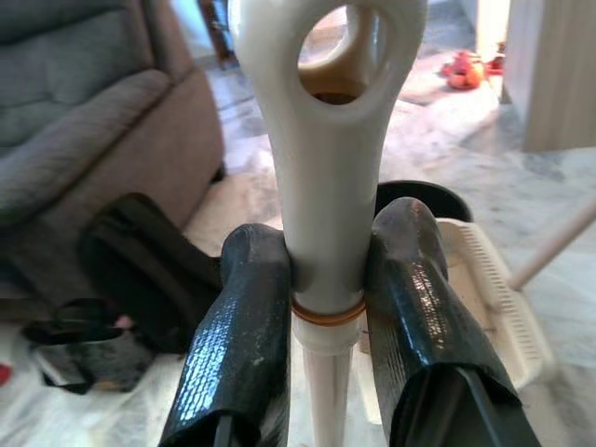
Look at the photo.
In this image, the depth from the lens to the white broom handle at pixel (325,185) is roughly 7 centimeters.
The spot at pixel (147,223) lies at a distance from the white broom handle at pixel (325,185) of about 94 centimeters.
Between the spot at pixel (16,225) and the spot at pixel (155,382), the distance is 48 centimeters.
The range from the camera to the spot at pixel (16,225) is 81 centimeters.
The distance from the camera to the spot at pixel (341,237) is 8 centimeters.
